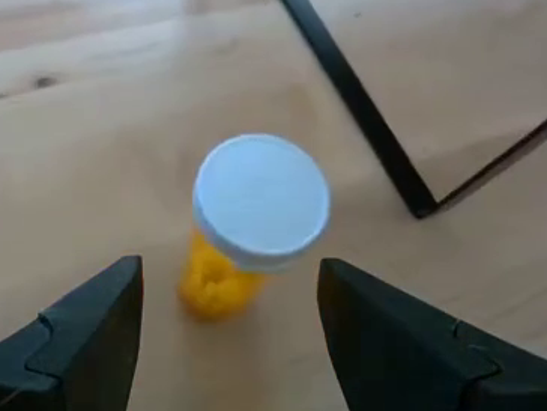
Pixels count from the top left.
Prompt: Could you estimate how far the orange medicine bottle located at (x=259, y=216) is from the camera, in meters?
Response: Approx. 0.089 meters

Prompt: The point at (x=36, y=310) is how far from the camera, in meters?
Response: Approx. 0.125 meters

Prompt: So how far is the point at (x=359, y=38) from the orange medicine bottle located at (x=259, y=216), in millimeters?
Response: Approx. 142 millimeters

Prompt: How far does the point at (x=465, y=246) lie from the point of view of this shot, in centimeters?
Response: Approx. 17.4 centimeters

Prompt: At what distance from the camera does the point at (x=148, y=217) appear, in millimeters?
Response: Approx. 146 millimeters

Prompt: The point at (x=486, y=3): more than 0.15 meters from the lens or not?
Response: Yes

